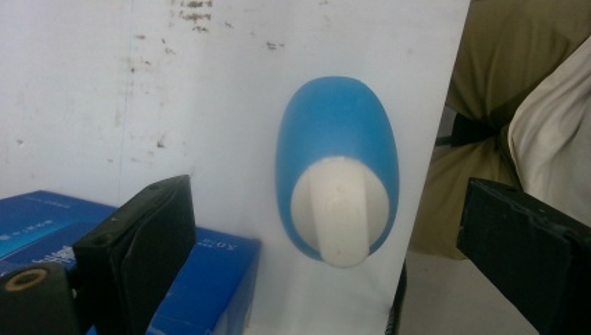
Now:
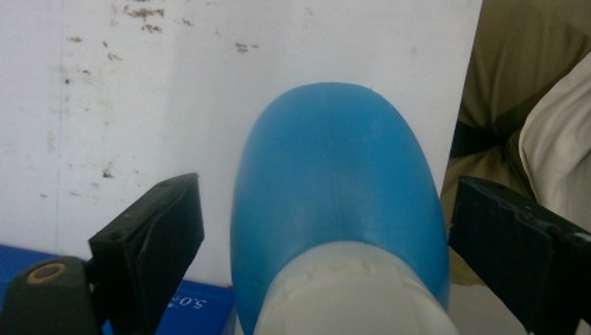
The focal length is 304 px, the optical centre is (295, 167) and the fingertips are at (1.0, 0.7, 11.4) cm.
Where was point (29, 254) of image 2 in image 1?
[96, 207]
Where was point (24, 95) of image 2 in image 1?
[99, 80]
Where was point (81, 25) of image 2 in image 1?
[146, 26]
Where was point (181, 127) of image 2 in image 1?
[221, 109]
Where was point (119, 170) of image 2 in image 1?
[170, 142]
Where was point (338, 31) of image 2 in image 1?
[348, 34]
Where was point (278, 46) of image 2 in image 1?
[300, 46]
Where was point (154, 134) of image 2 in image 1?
[199, 114]
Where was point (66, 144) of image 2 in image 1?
[129, 120]
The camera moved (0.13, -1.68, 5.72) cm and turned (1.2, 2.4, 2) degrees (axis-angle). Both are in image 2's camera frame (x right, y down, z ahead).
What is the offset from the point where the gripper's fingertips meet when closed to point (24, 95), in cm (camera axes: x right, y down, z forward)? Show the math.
Same point in image 1: (99, 80)
Lens distortion: small
Corrected for the turn = (99, 80) rotated by (-1.2, -2.4, -2) degrees = (79, 92)
Shift in x = 79 - 24 = 55 px
Pixels from centre = 79 - 295 = -216 px
Depth = (focal length * move right - pixels from centre * move ahead) / shift = (304 * 0.13 - (-216) * 5.72) / 55 = (39.52 - (-1235.52)) / 55 = 1275.04 / 55 = 23.2 cm
Right of the camera ~ -21.0 cm
Down from the camera ~ -5.6 cm
Offset = (right, down, depth) - fingertips = (-21.0, -5.6, 23.2) - (1.0, 0.7, 11.4) = (-22.0, -6.3, 11.8) cm
Between the fingers? no
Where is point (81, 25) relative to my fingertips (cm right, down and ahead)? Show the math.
Same point in image 1: (146, 26)
Lens distortion: small
Corrected for the turn = (146, 26) rotated by (-1.2, -2.4, -2) degrees = (127, 36)
Shift in x = 127 - 81 = 46 px
Pixels from centre = 127 - 295 = -168 px
Depth = (focal length * move right - pixels from centre * move ahead) / shift = (304 * 0.13 - (-168) * 5.72) / 46 = (39.52 - (-960.96)) / 46 = 1000.48 / 46 = 21.7 cm
Right of the camera ~ -15.5 cm
Down from the camera ~ -10.3 cm
Offset = (right, down, depth) - fingertips = (-15.5, -10.3, 21.7) - (1.0, 0.7, 11.4) = (-16.5, -11.0, 10.3) cm
Between the fingers? no
